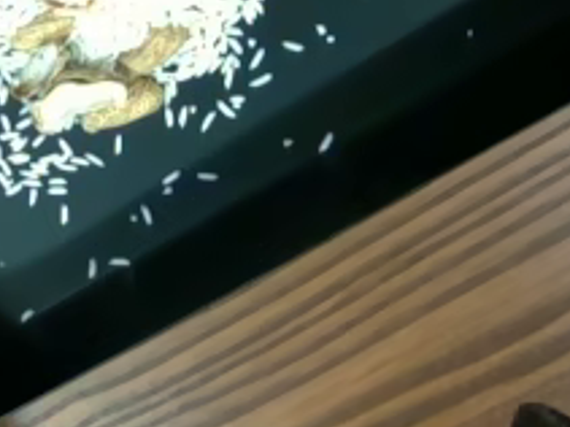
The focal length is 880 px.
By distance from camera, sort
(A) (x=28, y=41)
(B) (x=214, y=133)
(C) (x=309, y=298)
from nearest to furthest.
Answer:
(A) (x=28, y=41), (B) (x=214, y=133), (C) (x=309, y=298)

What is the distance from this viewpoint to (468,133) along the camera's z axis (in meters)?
0.268

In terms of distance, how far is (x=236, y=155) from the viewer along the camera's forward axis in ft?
0.934

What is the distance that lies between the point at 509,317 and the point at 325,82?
101 mm

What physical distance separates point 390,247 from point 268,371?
0.060 metres

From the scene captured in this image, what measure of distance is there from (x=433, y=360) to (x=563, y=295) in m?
0.046

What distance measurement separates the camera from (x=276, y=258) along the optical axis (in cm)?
26.3

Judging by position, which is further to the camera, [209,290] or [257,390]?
[257,390]

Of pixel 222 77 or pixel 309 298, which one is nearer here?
pixel 222 77

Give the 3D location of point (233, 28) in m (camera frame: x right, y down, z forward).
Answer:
(-0.016, -0.057, 0.269)

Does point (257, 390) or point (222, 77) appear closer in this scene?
point (222, 77)

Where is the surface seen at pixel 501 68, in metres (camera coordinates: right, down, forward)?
(0.063, -0.044, 0.281)

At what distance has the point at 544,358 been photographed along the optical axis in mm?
322

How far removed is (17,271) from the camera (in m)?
0.291

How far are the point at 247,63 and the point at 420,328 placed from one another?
10.8 centimetres

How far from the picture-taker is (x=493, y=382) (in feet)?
1.063

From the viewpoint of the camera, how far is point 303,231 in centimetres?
26.9

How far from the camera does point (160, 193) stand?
286mm

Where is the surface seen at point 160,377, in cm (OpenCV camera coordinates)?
(-4.4, 5.7, 31.2)

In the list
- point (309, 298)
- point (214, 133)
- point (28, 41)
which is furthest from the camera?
point (309, 298)

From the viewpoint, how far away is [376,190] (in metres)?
0.267

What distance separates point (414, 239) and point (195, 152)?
7.7 cm

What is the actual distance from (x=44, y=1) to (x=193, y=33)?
0.047 m
